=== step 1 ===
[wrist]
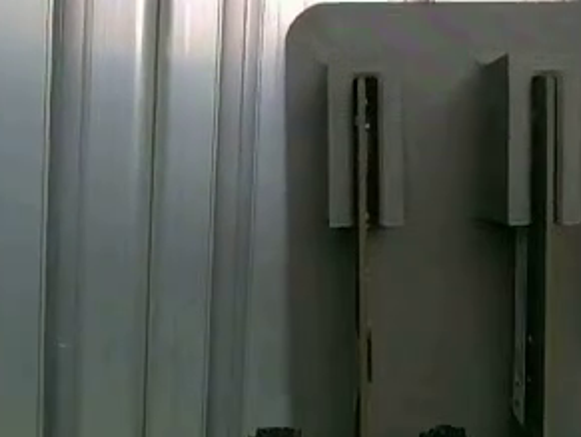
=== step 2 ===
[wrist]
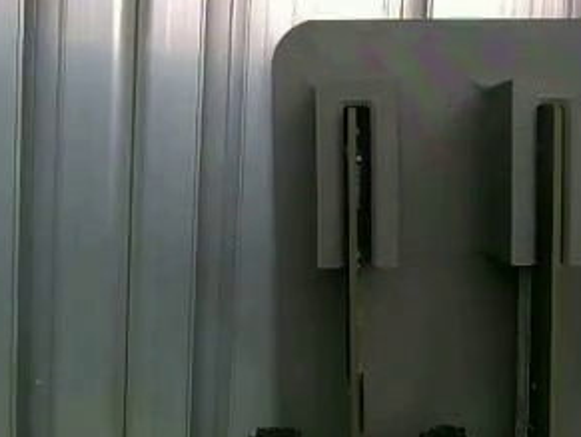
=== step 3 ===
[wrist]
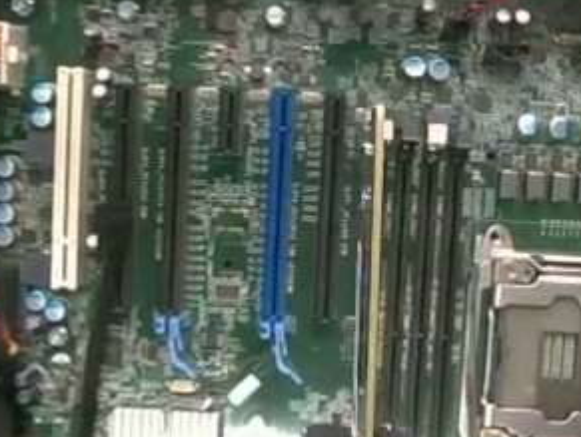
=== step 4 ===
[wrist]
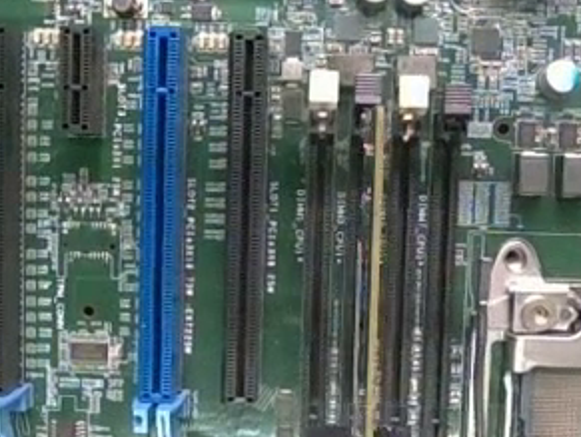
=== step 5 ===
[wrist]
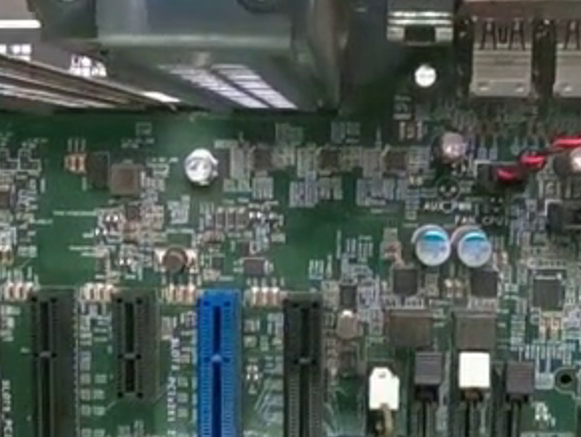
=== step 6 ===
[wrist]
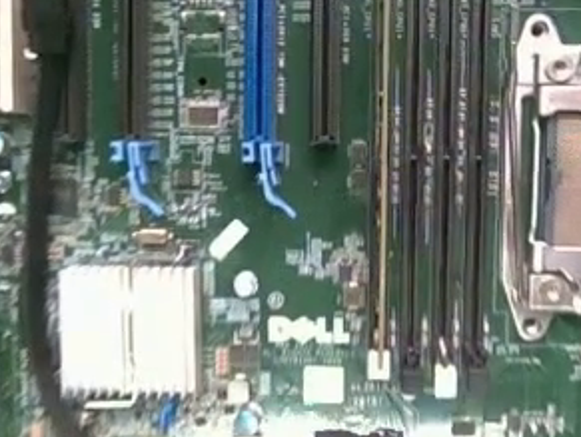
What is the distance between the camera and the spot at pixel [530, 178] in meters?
Looks like 0.248 meters.
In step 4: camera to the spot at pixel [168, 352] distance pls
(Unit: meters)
About 0.194 meters from the camera.
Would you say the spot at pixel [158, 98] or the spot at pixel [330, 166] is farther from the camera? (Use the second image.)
The spot at pixel [158, 98] sits farther back.
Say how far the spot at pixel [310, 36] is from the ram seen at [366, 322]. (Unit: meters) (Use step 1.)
It's about 0.066 meters.
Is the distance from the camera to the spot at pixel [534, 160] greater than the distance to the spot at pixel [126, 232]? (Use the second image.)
Nope
